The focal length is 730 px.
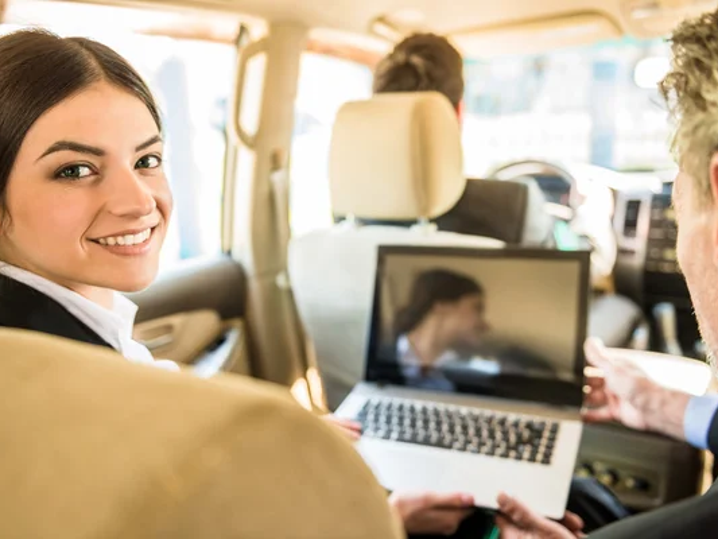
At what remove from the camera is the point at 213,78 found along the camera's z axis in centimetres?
245

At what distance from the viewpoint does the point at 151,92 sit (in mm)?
1157

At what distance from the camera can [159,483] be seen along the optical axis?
12.9 inches

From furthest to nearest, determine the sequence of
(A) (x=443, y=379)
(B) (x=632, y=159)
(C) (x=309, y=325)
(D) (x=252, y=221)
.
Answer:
(B) (x=632, y=159), (D) (x=252, y=221), (C) (x=309, y=325), (A) (x=443, y=379)

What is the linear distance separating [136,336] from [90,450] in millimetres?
1692

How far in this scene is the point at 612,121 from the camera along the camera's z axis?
413 centimetres

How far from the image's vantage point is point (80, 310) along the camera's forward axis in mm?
1002

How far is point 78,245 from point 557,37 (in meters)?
2.20

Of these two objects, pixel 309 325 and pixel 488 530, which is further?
pixel 309 325

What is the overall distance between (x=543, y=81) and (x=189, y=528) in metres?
4.29

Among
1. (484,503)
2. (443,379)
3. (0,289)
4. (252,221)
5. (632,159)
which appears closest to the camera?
(0,289)

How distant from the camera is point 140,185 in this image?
3.42ft

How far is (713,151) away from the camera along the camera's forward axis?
0.76m

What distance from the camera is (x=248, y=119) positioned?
249 centimetres

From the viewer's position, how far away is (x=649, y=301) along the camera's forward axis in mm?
3332

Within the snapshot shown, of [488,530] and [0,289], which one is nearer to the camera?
[0,289]

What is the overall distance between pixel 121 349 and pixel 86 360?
670 millimetres

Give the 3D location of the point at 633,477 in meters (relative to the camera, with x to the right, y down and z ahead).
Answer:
(0.58, 0.44, 1.55)

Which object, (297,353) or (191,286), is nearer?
(191,286)

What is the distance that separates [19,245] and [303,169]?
1.89 meters

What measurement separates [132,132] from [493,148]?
3663mm

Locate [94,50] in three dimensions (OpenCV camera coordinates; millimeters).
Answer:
(-374, -310, 1035)

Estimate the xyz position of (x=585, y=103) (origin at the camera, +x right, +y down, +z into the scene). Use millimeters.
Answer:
(1308, -962, 4237)
